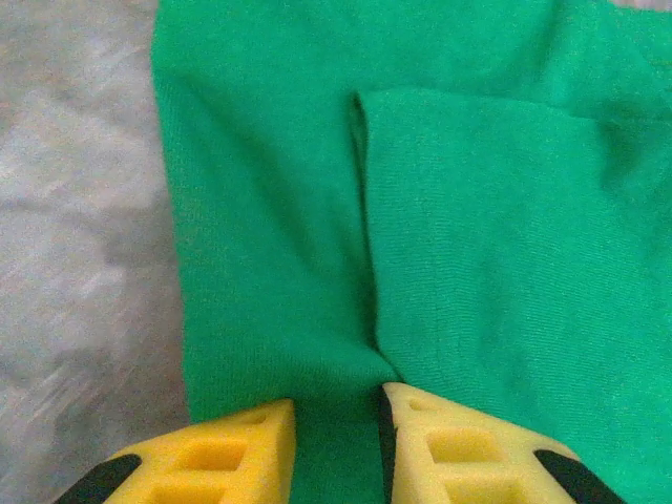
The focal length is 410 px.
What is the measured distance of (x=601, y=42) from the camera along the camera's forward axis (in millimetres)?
120

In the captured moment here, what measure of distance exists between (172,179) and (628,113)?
0.424 ft

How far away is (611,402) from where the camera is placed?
0.370ft

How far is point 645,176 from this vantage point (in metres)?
0.121

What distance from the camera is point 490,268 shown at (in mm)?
104

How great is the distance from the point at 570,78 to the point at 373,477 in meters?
0.118

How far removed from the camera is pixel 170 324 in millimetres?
87

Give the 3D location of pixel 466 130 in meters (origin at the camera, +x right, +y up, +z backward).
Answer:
(0.034, 0.031, -0.103)

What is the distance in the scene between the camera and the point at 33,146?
0.078 metres

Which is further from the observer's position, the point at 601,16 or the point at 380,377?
the point at 601,16

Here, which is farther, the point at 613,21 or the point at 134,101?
the point at 613,21

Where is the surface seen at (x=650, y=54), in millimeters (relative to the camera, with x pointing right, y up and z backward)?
(98, 61, -126)

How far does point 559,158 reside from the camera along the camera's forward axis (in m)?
0.113

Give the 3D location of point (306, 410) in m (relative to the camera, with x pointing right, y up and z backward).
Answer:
(-0.005, -0.034, -0.089)

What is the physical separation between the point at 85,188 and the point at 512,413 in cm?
11.0

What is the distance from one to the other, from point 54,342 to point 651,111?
16.8 cm

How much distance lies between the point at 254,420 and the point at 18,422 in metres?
0.046

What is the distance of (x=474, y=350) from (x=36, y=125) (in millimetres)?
106

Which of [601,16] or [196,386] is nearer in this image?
[196,386]

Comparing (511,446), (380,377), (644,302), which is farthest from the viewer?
(644,302)

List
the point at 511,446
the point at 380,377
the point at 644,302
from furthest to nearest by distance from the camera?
1. the point at 644,302
2. the point at 380,377
3. the point at 511,446

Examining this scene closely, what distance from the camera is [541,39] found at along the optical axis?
0.370 ft

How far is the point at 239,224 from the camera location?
0.088 metres
